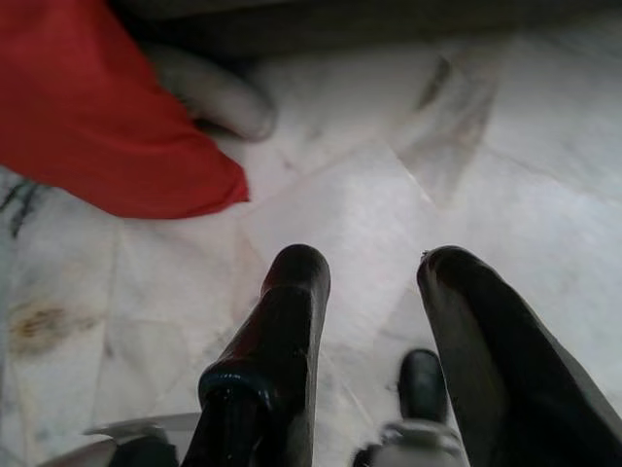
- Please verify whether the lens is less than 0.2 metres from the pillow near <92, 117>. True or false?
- False
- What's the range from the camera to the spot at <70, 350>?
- 0.793 metres
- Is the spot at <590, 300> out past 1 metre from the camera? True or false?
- False
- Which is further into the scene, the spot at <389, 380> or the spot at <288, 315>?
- The spot at <389, 380>
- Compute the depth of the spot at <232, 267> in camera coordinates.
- 0.702 metres
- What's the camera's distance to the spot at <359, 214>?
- 0.649 metres
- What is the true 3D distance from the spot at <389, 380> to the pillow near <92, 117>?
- 0.540 metres
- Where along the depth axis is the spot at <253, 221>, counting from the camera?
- 0.701 metres
